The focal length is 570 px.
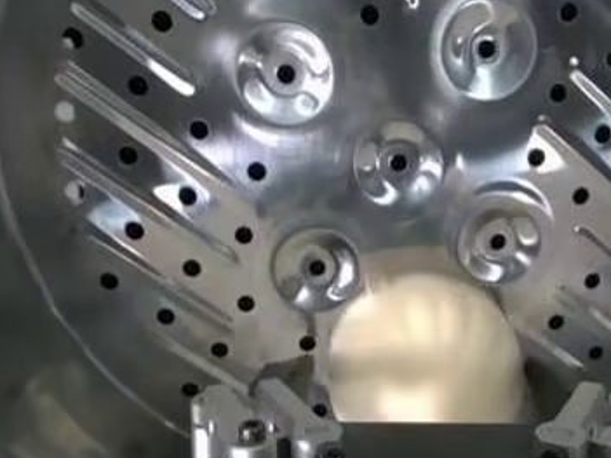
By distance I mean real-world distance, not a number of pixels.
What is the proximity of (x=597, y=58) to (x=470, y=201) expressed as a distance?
0.07 metres

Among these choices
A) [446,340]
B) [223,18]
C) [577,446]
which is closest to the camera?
[577,446]

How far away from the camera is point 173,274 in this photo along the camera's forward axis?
0.753 feet

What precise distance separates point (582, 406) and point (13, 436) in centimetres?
16.9

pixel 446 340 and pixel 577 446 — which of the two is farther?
pixel 446 340

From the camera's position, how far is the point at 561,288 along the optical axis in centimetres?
22.3

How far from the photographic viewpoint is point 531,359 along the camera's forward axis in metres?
0.23

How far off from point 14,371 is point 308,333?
101 millimetres

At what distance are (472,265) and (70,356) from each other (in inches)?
6.05

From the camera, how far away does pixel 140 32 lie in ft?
0.67

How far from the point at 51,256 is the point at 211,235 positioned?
2.19 inches

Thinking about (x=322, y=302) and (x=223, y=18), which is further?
(x=322, y=302)

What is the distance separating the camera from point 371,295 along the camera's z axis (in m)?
0.21

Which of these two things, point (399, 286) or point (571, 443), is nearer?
point (571, 443)

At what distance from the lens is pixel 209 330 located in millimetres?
236

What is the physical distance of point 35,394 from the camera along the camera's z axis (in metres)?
0.20

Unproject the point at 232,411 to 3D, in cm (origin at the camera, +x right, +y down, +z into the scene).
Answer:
(-1.9, 5.0, 16.1)

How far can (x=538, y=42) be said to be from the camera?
0.653ft

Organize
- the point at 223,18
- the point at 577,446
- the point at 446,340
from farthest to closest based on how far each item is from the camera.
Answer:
the point at 446,340
the point at 223,18
the point at 577,446

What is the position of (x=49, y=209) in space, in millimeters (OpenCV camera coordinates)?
(-89, -7, 218)

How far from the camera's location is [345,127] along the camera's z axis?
210 millimetres

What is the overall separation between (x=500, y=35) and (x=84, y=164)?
0.515 feet

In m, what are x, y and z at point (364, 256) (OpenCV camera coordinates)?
(0.024, 0.011, 0.223)
